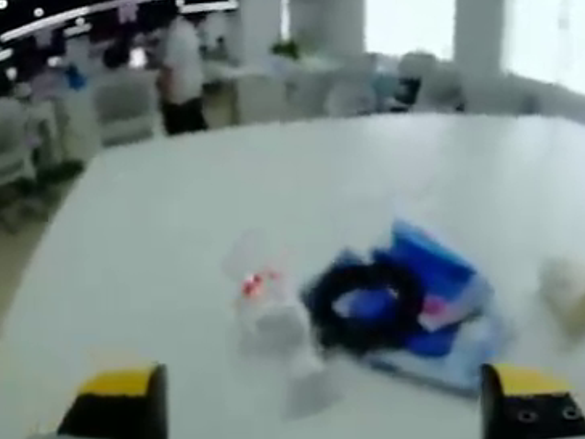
- Along the viewing direction, how far away is the blue packet near <434, 291>?
a) 31 cm b) 22 cm
- a
- Along the viewing direction, how far away is the counter near <563, 235>?
a) 44 cm b) 23 cm c) 153 cm d) 82 cm
- a
- Along the viewing direction, how far away is the spot at pixel <97, 386>?
a) 9 cm b) 13 cm
- a
- Along the viewing direction, how far away is the spot at pixel <249, 201>?
a) 57 cm b) 39 cm
- a
- Along the viewing direction, how far away is the spot at pixel <489, 359>?
a) 15 cm b) 24 cm
- b
- Along the viewing direction, how far away is the spot at pixel <378, 89>?
a) 574 cm b) 186 cm c) 394 cm d) 270 cm
- d
- does the spot at pixel <375, 219> sit closer to the lens than the spot at pixel <74, 37> does
a) Yes b) No
- a
- Estimate the camera's range to the spot at pixel <423, 407>.
a) 7 cm b) 13 cm c) 23 cm d) 4 cm
- c
